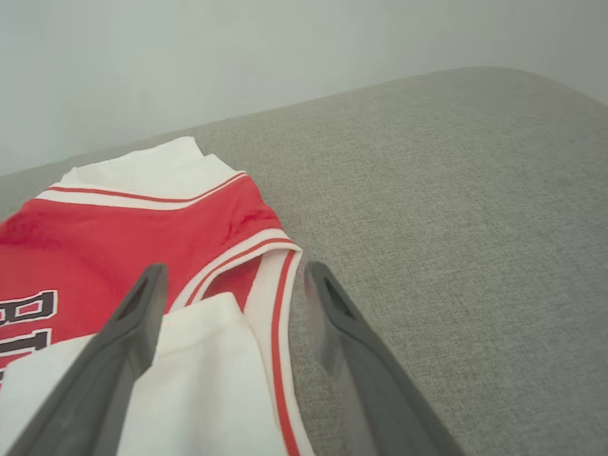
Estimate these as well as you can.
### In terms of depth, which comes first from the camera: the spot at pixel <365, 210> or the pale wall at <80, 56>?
the spot at pixel <365, 210>

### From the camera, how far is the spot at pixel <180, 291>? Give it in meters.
about 0.163 meters

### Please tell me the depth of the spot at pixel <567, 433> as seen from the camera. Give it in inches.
about 5.0 inches

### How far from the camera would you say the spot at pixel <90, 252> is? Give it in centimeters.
about 19.1 centimeters

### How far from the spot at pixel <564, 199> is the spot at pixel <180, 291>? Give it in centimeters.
about 21.6 centimeters

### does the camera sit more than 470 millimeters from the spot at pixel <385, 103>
no

